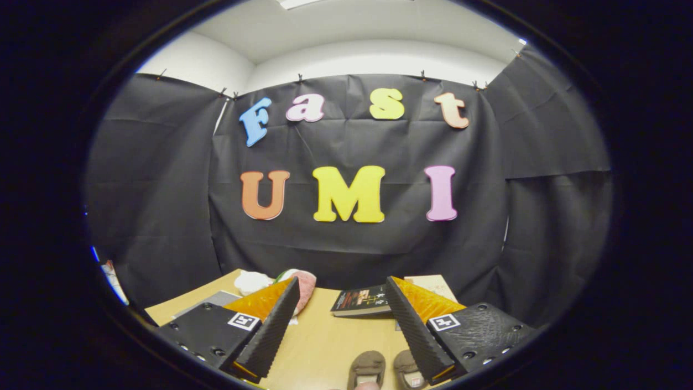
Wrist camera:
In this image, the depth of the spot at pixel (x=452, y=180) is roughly 0.790 m.
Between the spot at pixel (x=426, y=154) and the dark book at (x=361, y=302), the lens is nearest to the dark book at (x=361, y=302).
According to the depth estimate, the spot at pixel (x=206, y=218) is 0.899 m from the camera.
